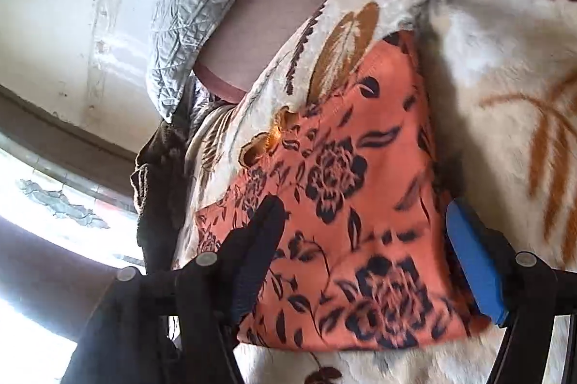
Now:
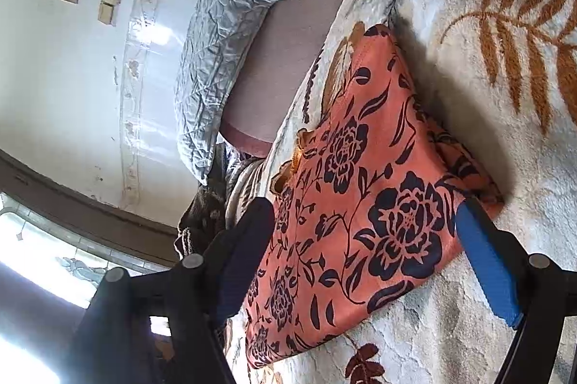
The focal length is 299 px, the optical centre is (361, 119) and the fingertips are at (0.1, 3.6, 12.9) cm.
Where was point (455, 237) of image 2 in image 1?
[436, 339]
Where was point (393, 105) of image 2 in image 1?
[403, 159]
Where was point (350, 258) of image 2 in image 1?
[326, 298]
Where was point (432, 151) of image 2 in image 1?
[441, 256]
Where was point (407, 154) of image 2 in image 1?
[413, 236]
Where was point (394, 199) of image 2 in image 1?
[386, 269]
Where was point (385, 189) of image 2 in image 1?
[380, 255]
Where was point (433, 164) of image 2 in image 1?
[438, 271]
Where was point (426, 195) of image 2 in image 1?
[415, 290]
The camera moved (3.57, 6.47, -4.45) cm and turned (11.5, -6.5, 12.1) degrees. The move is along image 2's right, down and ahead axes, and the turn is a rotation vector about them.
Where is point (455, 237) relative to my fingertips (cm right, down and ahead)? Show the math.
Match in image 1: (436, 339)
Lens distortion: too large to triangulate
Depth by eye ≈ 13.7 cm
Right of the camera ≈ 4.7 cm
Down from the camera ≈ 5.9 cm
From the fingertips = (right, down, depth) - fingertips = (4.7, 5.9, 13.7) - (0.1, 3.6, 12.9) = (4.6, 2.3, 0.8) cm
Between the fingers? no
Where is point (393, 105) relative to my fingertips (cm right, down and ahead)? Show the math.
Match in image 1: (403, 159)
Lens distortion: small
With the camera's turn undone = (403, 159) rotated by (-11.5, 6.5, -12.1) degrees = (456, 210)
Parallax in y = 210 - 105 = 105 px
Pixels from centre = 210 - 119 = 91 px
Depth = (focal length × move down - pixels from centre × move ahead) / parallax = (299 × 6.47 - 91 × (-4.45)) / 105 = (1934.53 - (-404.95)) / 105 = 2339.48 / 105 = 22.3 cm
Right of the camera = (x - centre x) × depth / focal length = (393 - 361) × 22.3 / 299 = 2.4 cm
Down from the camera = (y - centre y) × depth / focal length = (105 - 119) × 22.3 / 299 = -1.0 cm
From the fingertips = (right, down, depth) - fingertips = (2.4, -1.0, 22.3) - (0.1, 3.6, 12.9) = (2.3, -4.6, 9.4) cm
Between the fingers? no
